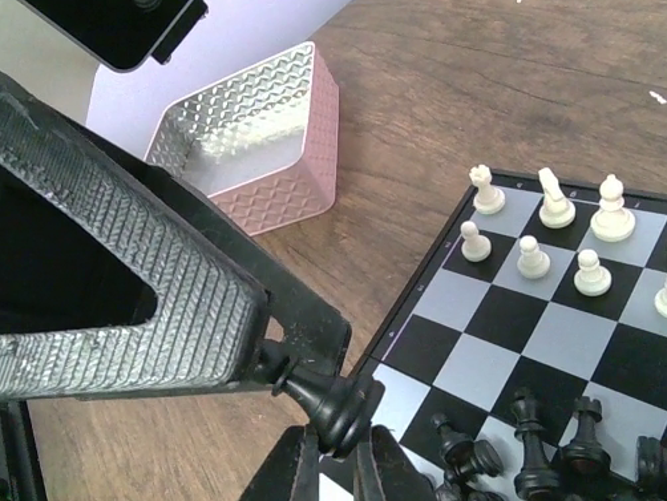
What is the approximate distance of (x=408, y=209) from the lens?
1.182ft

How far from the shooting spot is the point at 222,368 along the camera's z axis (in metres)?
0.07

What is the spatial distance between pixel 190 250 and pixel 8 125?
0.04 metres

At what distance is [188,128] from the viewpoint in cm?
53.6

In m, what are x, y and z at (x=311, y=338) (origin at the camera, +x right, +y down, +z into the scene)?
(-0.005, 0.019, 0.114)

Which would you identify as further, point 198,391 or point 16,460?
point 16,460

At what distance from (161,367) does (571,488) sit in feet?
0.62

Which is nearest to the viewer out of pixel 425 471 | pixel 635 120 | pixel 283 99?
pixel 425 471

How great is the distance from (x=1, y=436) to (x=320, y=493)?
0.929 feet

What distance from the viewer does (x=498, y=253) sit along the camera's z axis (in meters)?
0.28

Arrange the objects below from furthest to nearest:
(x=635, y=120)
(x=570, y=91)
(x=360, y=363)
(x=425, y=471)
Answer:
1. (x=570, y=91)
2. (x=635, y=120)
3. (x=360, y=363)
4. (x=425, y=471)

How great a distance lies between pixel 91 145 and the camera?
0.281 ft

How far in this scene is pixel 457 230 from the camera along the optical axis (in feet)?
1.01

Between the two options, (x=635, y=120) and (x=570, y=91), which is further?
(x=570, y=91)

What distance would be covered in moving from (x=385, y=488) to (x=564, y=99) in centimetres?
35.5

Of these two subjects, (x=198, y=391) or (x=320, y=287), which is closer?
(x=198, y=391)

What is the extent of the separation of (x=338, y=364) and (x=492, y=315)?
17.1 centimetres

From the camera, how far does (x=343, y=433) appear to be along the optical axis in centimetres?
8.5

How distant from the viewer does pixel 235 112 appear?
52.4cm

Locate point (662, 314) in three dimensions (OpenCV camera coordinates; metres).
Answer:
(0.144, 0.028, 0.226)

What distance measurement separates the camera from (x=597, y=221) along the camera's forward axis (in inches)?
10.25

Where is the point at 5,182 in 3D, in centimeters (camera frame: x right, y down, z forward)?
(-6.2, -1.3, 9.7)

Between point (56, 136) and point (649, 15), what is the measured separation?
1.378ft
